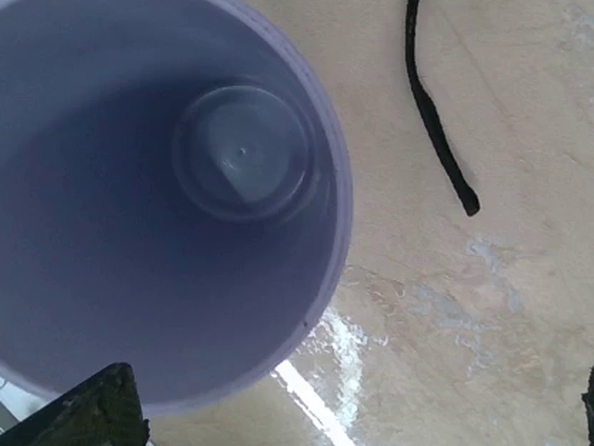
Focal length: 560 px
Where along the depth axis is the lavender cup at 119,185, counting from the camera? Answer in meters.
0.19 metres.
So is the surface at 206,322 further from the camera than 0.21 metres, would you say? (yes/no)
No.
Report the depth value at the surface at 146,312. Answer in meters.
0.15 metres.
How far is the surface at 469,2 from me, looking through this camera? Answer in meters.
0.22 metres.
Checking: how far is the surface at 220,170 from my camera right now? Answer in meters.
0.24 metres.
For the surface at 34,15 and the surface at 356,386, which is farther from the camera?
The surface at 356,386.
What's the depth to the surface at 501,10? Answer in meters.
0.21 metres.
